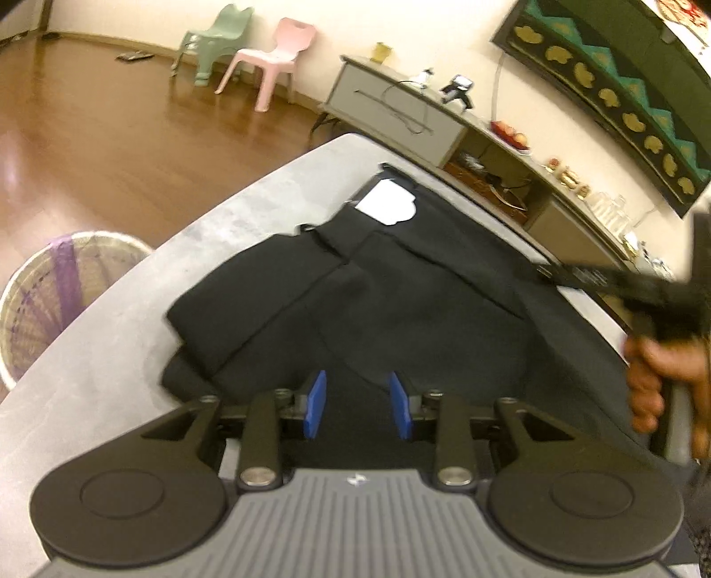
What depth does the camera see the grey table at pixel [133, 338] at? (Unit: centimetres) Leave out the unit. 16.1
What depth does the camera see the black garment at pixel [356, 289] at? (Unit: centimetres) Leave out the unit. 23.5
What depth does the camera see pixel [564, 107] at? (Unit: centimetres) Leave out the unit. 126.0
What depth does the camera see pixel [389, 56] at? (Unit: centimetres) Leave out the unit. 143.8
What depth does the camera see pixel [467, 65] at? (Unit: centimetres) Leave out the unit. 133.0
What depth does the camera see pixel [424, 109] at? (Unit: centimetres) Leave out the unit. 128.9
